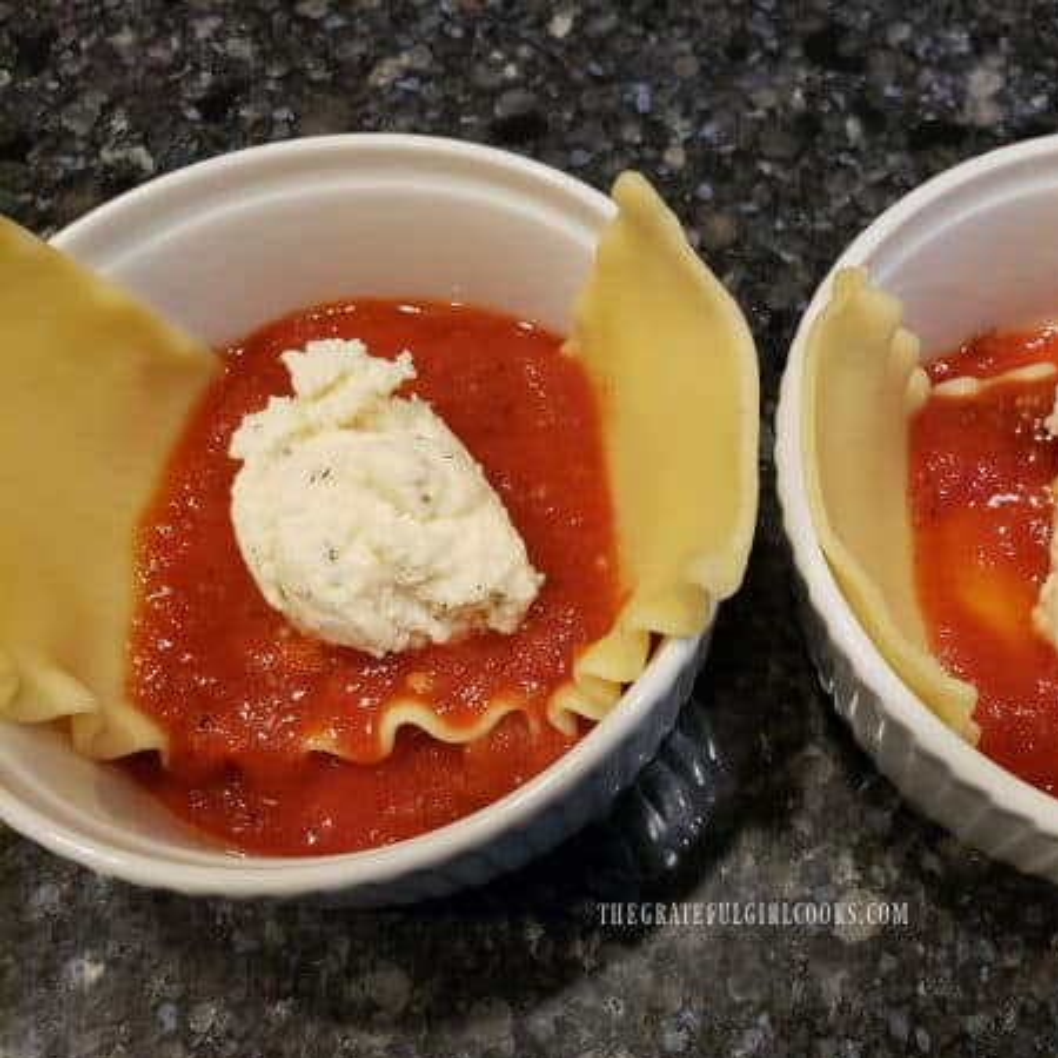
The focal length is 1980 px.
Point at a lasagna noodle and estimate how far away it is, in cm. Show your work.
Position in the image: (650, 459)
Edge pixels: (565, 732), (701, 262)
Size in pixels = sqrt((701 - 565)**2 + (732 - 262)**2) = 489 px
True size ~ 6.3 cm
Distance from the camera = focal length * true size / size in pixels = 1980 * 6.3 / 489 = 25.5 cm
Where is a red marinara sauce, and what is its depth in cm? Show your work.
Position in the image: (344, 692)
Edge pixels: (212, 833), (546, 335)
Size in pixels = sqrt((546 - 212)**2 + (833 - 335)**2) = 600 px
True size ~ 8.1 cm
Distance from the camera = focal length * true size / size in pixels = 1980 * 8.1 / 600 = 26.7 cm
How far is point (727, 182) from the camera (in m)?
0.336
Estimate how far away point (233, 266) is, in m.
0.285
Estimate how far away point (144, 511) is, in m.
0.276
